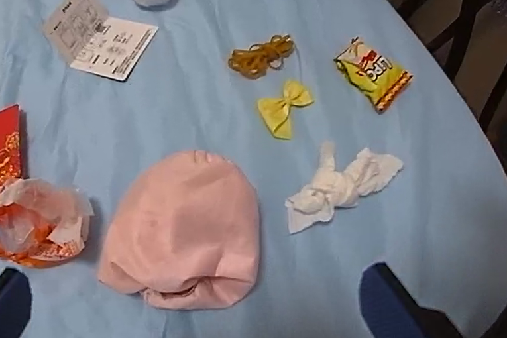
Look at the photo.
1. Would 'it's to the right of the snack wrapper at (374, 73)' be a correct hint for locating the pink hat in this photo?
no
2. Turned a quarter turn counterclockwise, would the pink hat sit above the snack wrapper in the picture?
no
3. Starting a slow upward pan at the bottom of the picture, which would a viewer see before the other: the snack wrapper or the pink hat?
the pink hat
